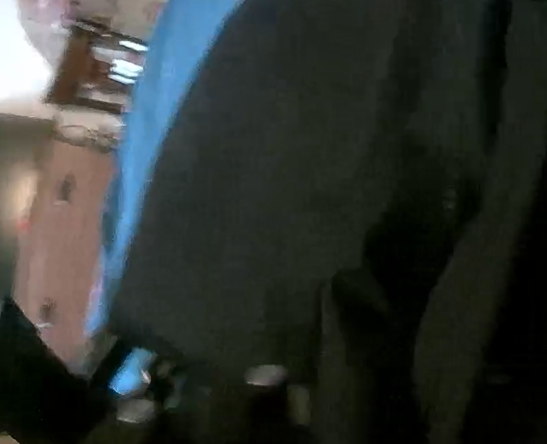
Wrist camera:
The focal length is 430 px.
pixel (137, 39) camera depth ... 1.74 m
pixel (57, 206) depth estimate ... 1.42 m
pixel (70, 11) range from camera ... 1.60 m
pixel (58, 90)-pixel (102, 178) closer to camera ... pixel (102, 178)
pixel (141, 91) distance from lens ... 0.84 m
